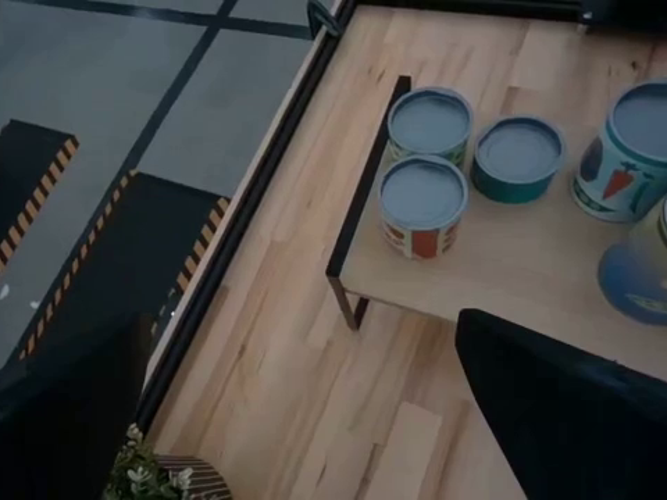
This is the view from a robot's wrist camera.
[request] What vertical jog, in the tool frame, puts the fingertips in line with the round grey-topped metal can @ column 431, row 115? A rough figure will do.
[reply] Looks like 4cm up.
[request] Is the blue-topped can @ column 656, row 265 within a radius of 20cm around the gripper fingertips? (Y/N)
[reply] N.
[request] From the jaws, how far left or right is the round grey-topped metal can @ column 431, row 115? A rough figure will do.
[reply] My estimate is 12cm to the right.
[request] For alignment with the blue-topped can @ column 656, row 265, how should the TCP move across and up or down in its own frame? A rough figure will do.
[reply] Go 21cm to the right and 4cm down.
